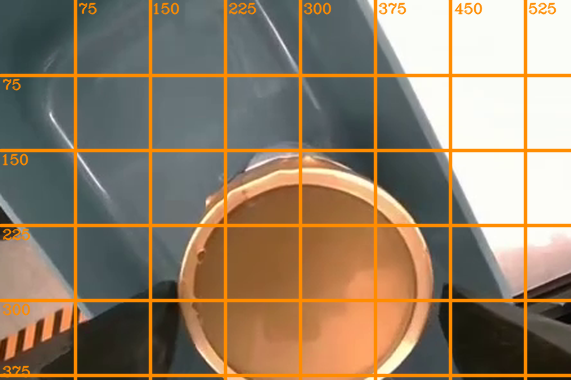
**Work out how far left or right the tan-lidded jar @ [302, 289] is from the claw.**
Left by 0.4 cm.

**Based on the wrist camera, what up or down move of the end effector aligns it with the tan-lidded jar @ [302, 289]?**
Up by 0.6 cm.

